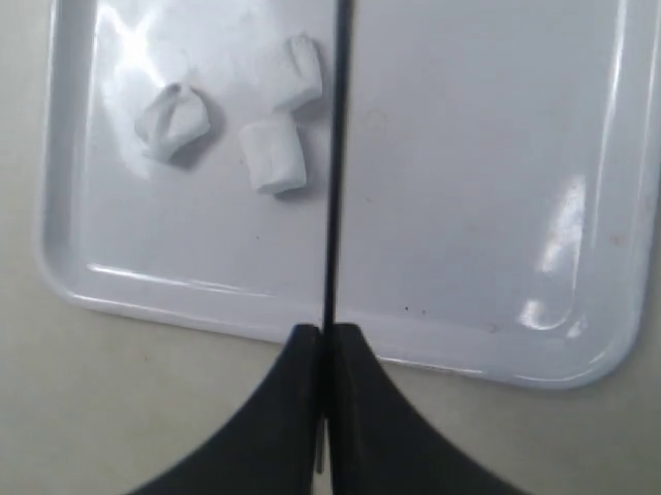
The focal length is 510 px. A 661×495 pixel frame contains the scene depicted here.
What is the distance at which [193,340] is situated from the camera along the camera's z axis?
0.778 feet

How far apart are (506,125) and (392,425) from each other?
0.498 feet

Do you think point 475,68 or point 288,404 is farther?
point 475,68

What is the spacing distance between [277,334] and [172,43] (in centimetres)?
14.1

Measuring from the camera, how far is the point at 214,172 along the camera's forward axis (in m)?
0.232

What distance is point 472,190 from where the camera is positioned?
20.2 cm

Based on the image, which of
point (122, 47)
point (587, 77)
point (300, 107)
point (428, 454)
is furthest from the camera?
point (122, 47)

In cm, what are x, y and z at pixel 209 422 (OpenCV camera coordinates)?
(-5.5, 9.2, 23.7)

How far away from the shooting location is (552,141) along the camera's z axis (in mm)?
194

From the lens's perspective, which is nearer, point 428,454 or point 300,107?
point 428,454

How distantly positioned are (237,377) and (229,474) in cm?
17.7

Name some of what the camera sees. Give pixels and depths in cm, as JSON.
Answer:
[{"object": "metal skewer", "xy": [337, 154], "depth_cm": 21.6}]

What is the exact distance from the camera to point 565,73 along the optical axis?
192 millimetres

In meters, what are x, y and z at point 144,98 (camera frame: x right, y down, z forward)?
(-0.087, -0.059, 0.242)

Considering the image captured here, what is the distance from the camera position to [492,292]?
0.201 metres

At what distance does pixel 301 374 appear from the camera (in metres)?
0.091

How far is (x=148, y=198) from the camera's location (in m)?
0.242

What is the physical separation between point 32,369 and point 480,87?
25.5 centimetres
